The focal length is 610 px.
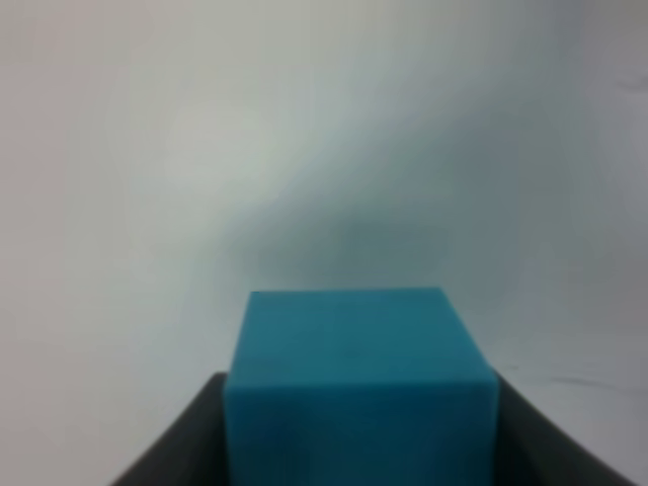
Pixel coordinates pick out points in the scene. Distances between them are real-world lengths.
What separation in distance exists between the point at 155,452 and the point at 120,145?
0.106m

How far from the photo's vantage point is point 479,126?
0.564 feet

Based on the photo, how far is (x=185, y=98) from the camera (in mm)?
174

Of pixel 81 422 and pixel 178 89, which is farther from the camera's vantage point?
pixel 81 422

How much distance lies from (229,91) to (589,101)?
3.88 inches

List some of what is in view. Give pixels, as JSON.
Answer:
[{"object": "blue cube", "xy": [360, 384]}]

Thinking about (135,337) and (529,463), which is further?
(135,337)

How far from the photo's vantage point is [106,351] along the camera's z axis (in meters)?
0.194

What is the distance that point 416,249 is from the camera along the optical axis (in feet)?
0.593

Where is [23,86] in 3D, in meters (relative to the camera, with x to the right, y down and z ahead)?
(-0.085, -0.044, 0.175)

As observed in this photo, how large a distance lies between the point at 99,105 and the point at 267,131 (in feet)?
0.157

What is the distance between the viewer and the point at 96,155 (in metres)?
0.179

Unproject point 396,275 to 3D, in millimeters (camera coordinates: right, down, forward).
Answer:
(21, 10, 183)

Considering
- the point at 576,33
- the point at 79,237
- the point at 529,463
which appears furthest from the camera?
the point at 79,237

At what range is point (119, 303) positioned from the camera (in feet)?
0.623

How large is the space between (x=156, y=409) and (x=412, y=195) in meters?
0.097

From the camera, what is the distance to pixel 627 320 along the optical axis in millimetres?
182

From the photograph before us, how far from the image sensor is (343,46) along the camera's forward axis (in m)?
0.168
